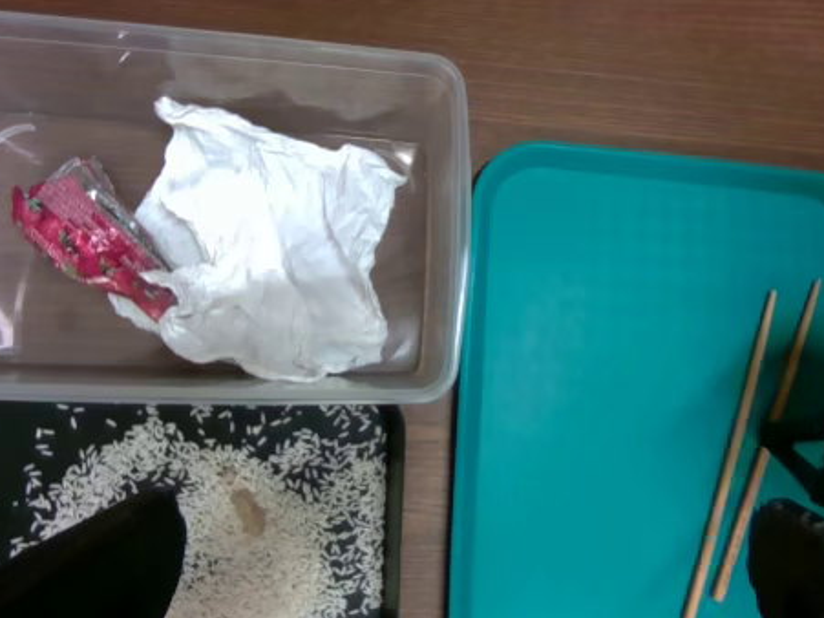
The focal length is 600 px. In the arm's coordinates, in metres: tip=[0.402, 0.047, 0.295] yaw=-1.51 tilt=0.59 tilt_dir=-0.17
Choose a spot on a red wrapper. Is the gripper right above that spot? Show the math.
Red wrapper: at (75, 223)
Where the gripper would land: (399, 416)
Error right in the image: about -0.191 m
Error up in the image: about 0.112 m
Image right, in the arm's axes = (cos(yaw), sin(yaw)) = (cos(-1.51), sin(-1.51)) = (0.061, -0.998)
Image up, in the arm's axes = (-sin(yaw), cos(yaw)) = (0.998, 0.061)
Move = error right * image right + error up * image up = -0.191 * (0.061, -0.998) + 0.112 * (0.998, 0.061) = (0.100, 0.197) m
Target = tip + move = (0.402, 0.047) + (0.100, 0.197) = (0.502, 0.244) m
Length of the move = sqrt(0.100^2 + 0.197^2) = 0.221 m
Lined up (within 0.02 m)? 0.221 >= 0.02, so no
